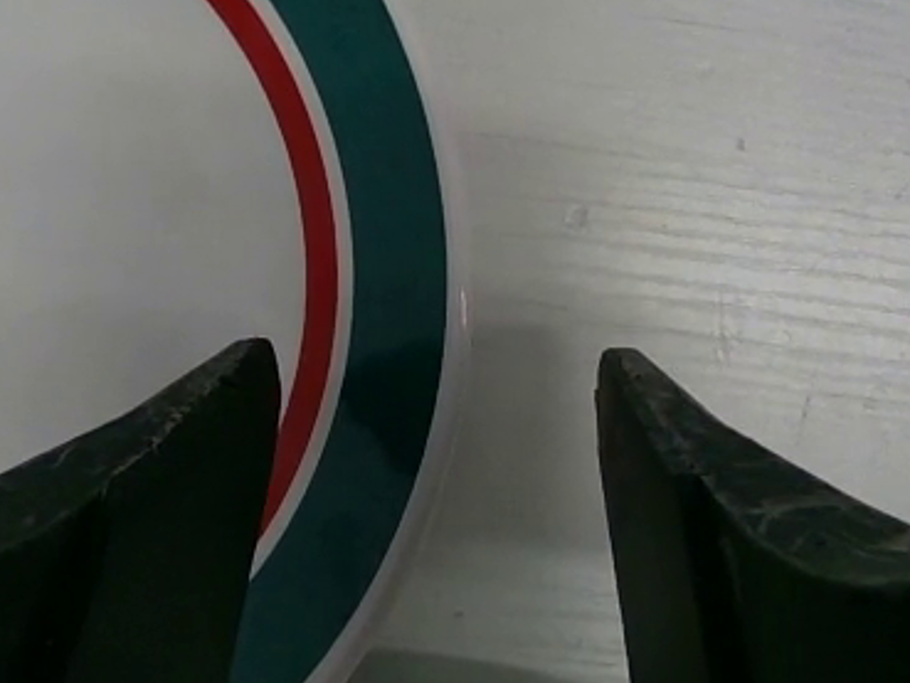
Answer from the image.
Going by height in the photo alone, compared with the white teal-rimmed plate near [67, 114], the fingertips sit lower.
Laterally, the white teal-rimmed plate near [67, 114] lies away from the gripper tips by 6.6 cm left.
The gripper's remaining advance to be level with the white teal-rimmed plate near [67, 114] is 4.6 cm.
